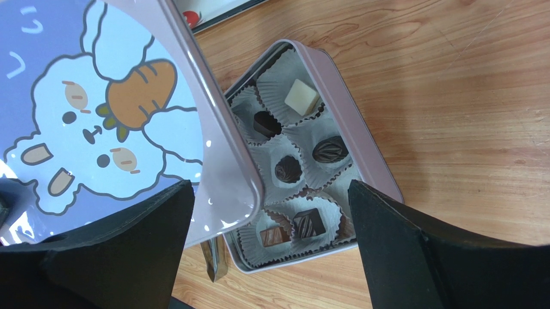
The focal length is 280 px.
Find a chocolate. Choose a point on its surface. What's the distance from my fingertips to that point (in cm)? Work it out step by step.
Where the fingertips would meet: pixel (270, 185), depth ≈ 14.9 cm
Chocolate: pixel (286, 168), depth ≈ 28.4 cm
Forward = object depth − fingertip depth = 28.4 − 14.9 = 13.5 cm
Right of the fingertips ≈ 1.6 cm
Down from the fingertips ≈ -0.1 cm
Distance = √(forward² + right² + down²) = √(13.5² + 1.6² + (-0.1)²) = 13.6 cm
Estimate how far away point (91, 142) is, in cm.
17.1
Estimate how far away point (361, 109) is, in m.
0.256
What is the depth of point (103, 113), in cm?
16.5
